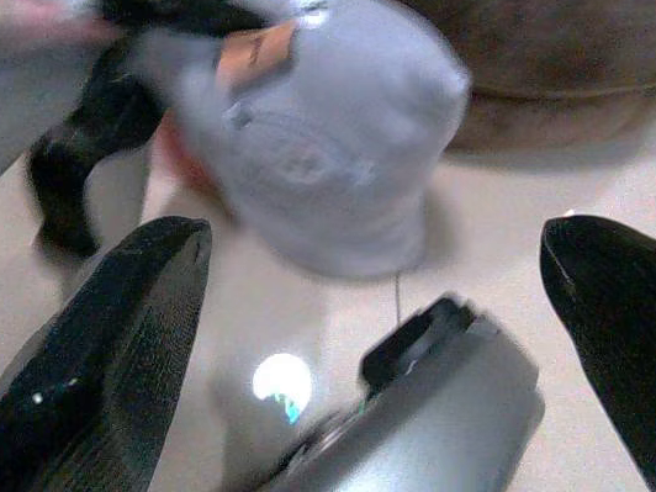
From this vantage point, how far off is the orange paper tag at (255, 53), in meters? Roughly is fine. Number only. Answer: 0.31
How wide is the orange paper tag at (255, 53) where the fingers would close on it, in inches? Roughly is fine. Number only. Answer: 1
